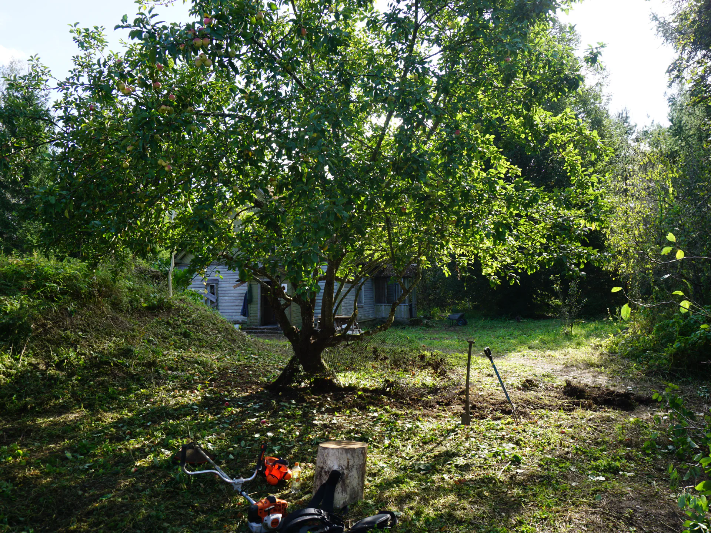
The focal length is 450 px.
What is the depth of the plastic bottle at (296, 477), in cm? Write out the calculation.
Edge pixels: (296, 462), (295, 492)
Physical size ≈ 30.6 cm
Size in pixels = √((296 - 295)² + (492 - 462)²) = 30 px
Depth = focal length · physical size / size in pixels = 450 · 30.6 / 30 = 459.0 cm
